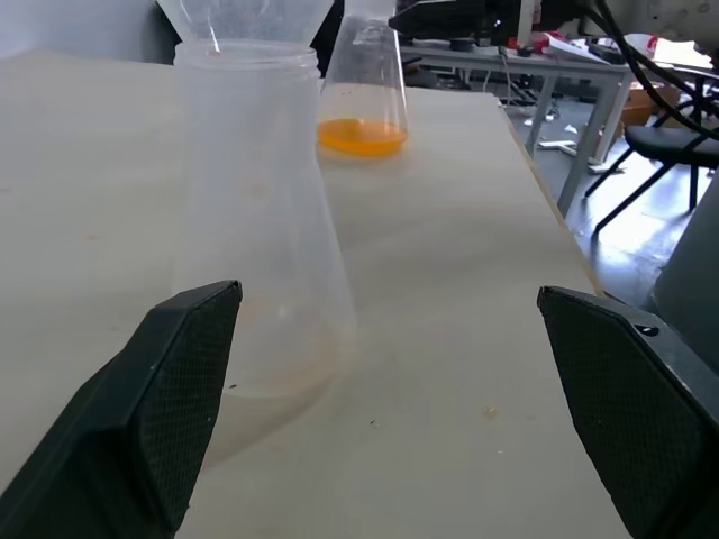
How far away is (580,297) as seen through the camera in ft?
0.296

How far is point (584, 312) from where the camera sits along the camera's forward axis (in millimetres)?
85

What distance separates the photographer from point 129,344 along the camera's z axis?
0.068 m

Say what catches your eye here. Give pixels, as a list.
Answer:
- bottle (252, 213)

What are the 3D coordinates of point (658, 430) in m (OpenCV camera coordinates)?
(0.044, 0.023, 0.065)

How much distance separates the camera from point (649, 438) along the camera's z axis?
6.6 centimetres

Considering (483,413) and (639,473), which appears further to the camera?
(483,413)

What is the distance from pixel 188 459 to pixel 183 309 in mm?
25

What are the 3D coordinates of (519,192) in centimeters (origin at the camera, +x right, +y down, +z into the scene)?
(15.1, -7.5, 41.8)

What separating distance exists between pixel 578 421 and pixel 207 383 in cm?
7.2

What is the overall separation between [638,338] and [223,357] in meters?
0.076

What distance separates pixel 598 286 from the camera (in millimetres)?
294

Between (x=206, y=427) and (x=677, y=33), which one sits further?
(x=677, y=33)

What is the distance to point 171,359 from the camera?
0.066 m

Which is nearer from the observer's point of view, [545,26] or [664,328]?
[664,328]

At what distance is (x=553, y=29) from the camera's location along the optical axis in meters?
0.308

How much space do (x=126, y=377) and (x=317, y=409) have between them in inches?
5.49

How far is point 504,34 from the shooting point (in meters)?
0.304
